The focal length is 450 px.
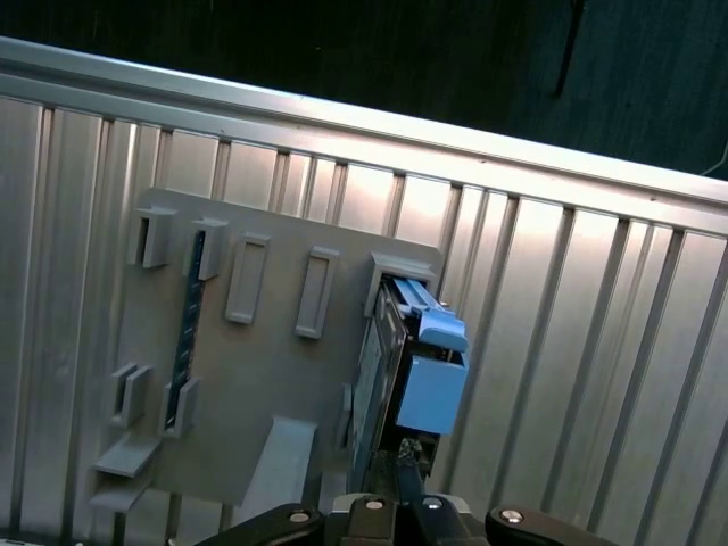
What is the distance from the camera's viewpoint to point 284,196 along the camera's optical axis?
304mm

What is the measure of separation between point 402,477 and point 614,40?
4.088ft

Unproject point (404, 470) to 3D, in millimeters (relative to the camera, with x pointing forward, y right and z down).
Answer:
(146, 13, 63)

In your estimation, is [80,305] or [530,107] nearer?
[80,305]

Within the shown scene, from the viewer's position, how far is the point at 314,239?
0.303 metres

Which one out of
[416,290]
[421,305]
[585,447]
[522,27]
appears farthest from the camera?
[522,27]

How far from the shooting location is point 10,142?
0.296m

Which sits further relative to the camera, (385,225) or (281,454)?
(385,225)

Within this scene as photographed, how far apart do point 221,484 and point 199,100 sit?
273mm

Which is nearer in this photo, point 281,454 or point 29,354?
point 281,454

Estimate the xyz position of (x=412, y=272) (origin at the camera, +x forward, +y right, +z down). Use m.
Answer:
(0.268, 0.028, -0.003)

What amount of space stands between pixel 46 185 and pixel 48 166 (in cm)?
1.3

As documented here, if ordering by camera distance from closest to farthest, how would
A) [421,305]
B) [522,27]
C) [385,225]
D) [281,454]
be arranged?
[421,305], [281,454], [385,225], [522,27]

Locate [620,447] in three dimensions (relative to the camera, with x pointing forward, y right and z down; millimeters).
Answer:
(335, 193, 127)

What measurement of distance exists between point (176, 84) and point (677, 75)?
1.219 m

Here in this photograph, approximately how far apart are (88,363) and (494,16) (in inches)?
43.32

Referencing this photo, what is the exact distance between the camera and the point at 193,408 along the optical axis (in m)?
0.317

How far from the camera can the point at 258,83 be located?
3.478 feet

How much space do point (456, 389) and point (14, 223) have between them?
31.9cm

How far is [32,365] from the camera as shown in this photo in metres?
0.322

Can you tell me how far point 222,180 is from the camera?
30.3cm

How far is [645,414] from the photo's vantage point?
331mm

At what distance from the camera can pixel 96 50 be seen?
1.061m
